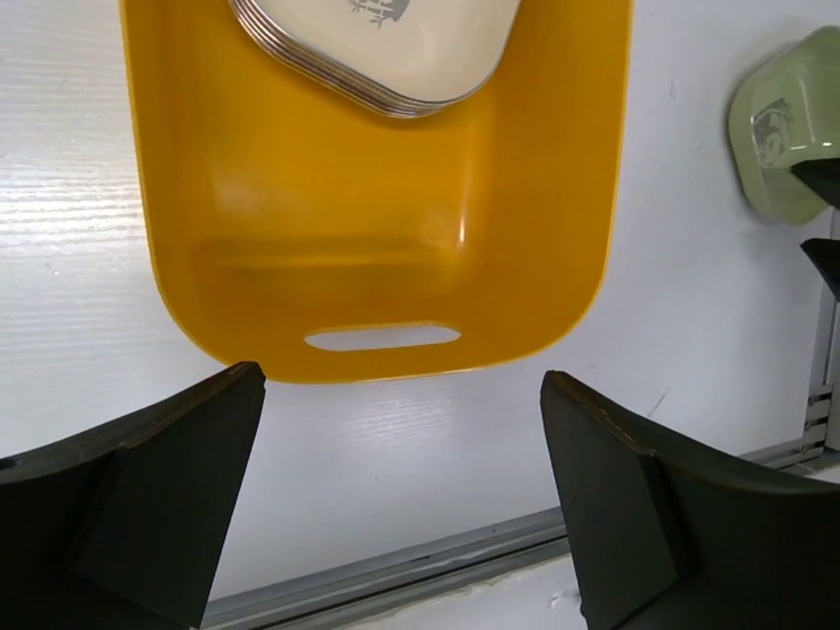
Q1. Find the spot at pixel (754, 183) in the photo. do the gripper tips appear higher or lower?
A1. lower

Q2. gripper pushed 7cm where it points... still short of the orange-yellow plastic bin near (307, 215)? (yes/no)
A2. yes

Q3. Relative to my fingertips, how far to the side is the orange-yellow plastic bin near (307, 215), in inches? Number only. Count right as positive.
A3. -2.4

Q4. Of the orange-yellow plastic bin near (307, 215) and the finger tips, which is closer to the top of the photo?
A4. the orange-yellow plastic bin near (307, 215)

